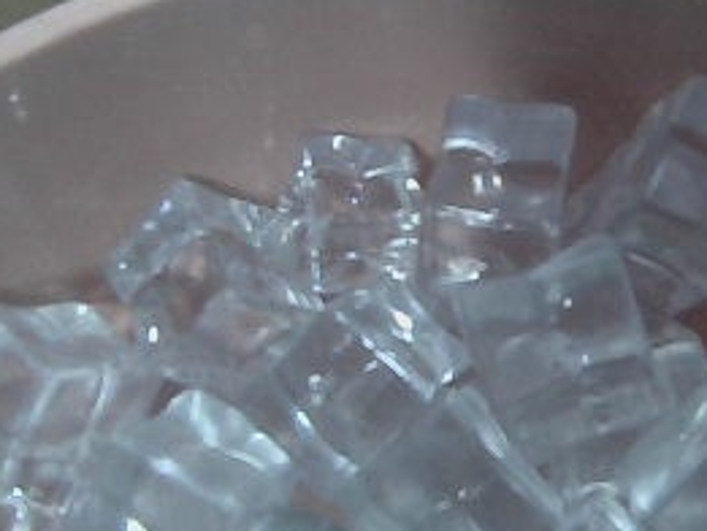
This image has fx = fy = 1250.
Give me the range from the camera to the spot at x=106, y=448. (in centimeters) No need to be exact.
Its depth is about 19 centimeters.
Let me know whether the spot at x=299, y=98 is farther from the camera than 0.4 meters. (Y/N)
N
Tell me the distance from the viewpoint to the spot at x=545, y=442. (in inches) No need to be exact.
The spot at x=545, y=442 sits about 7 inches away.
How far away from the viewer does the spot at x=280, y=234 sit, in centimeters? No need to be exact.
19 centimeters from the camera.
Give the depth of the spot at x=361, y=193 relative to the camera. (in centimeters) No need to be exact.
Around 19 centimeters.
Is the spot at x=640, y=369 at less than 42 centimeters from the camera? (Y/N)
Y
